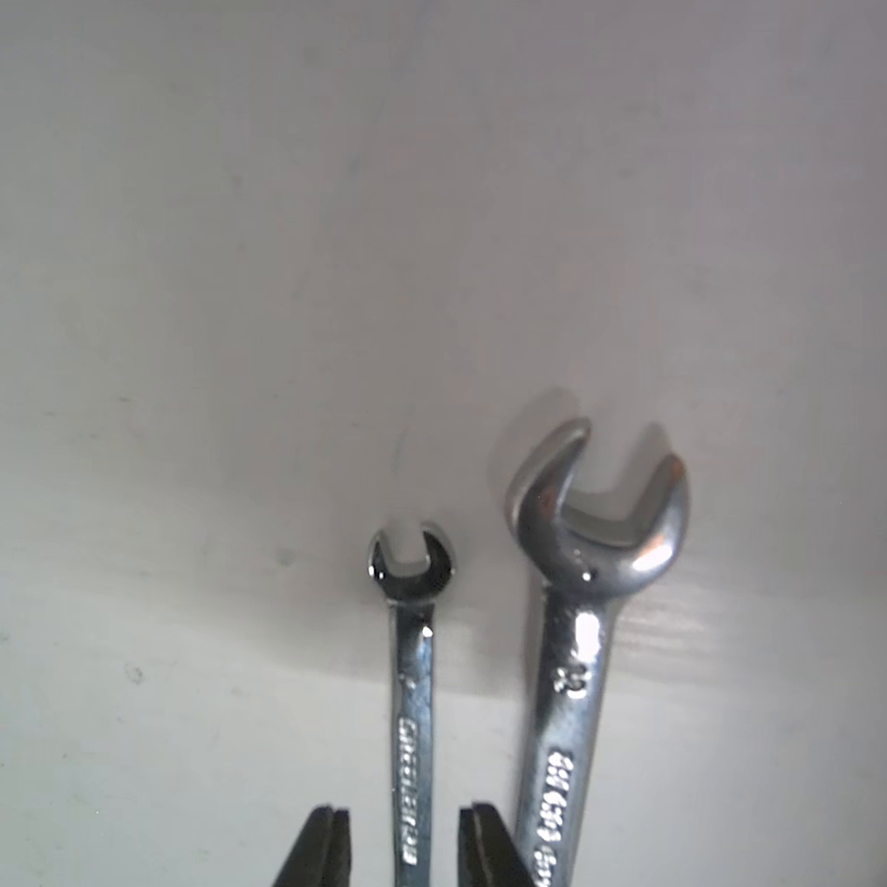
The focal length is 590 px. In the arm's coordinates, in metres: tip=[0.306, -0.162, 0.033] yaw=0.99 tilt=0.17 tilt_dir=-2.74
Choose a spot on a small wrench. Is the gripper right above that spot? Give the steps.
Small wrench: pixel (414, 735)
Where the gripper would land: (425, 727)
Error right in the picture: about -0.002 m
Error up in the picture: about -0.002 m
Picture right, in the arm's axes = (cos(yaw), sin(yaw)) = (cos(0.99), sin(0.99)) = (0.549, 0.836)
Picture up, in the arm's axes = (-sin(yaw), cos(yaw)) = (-0.836, 0.549)
Move = error right * picture right + error up * picture up = -0.002 * (0.549, 0.836) + (-0.002) * (-0.836, 0.549) = (0.001, -0.003) m
Target = tip + move = (0.306, -0.162) + (0.001, -0.003) = (0.307, -0.165) m
Distance to move = sqrt(0.001^2 + (-0.003)^2) = 0.003 m
Lined up (within 0.02 m)? 0.003 < 0.02, so yes
